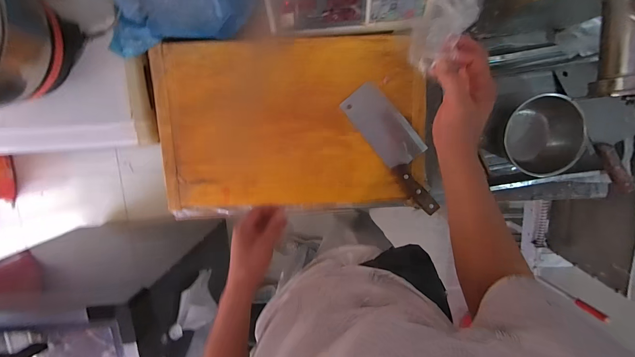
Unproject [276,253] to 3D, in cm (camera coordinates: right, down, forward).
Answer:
(-21.5, 39.7, 149.3)

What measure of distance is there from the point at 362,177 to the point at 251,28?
39.0 centimetres

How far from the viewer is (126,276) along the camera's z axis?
161.5 cm

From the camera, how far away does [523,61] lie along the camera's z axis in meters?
0.631

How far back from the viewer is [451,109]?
388mm

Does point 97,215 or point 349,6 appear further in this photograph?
point 97,215

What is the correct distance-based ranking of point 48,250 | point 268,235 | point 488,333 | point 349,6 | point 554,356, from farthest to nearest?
point 48,250
point 349,6
point 268,235
point 488,333
point 554,356

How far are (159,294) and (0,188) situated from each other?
1405mm

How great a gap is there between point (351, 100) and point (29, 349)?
1.058 meters

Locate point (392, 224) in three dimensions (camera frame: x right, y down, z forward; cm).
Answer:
(32.7, 20.2, 123.5)

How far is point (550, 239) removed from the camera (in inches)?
42.05

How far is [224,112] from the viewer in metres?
0.622

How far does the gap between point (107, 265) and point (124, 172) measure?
566 mm

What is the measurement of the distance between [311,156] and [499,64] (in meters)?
0.468

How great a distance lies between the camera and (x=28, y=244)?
171.8 centimetres

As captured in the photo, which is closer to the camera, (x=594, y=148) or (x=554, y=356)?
(x=554, y=356)

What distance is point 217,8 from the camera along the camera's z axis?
0.531 meters

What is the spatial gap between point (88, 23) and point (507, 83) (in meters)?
0.955

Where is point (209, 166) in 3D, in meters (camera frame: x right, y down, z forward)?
(-0.244, -0.026, 0.639)

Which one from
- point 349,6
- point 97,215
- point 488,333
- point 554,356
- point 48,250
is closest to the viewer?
point 554,356

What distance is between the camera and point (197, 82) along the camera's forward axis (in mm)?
606

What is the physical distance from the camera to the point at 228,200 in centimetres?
64.6

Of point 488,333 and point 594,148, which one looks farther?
point 594,148
